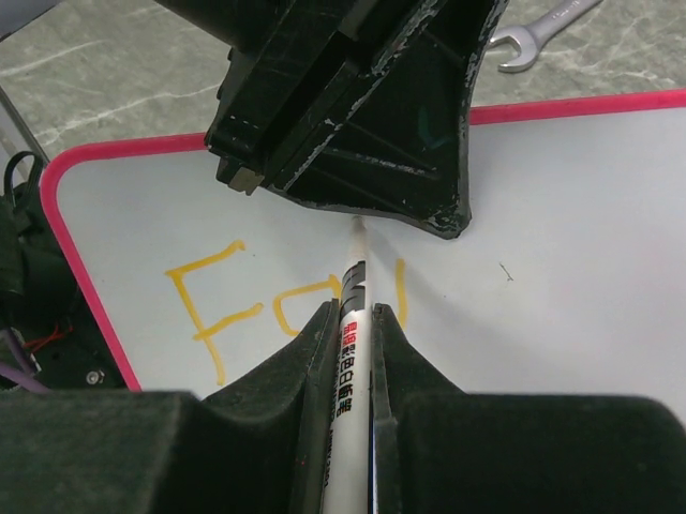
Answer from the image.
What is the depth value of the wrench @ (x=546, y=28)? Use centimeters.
The wrench @ (x=546, y=28) sits about 40.4 cm away.

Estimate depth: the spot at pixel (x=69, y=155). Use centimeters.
It's 17.1 cm away.

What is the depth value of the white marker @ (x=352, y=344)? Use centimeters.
12.1 cm from the camera.

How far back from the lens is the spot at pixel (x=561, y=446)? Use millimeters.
It's roughly 31 mm from the lens.

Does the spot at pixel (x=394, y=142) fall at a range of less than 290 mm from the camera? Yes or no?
Yes.

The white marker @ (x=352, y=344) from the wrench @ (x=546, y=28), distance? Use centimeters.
Roughly 40.7 cm in a straight line.

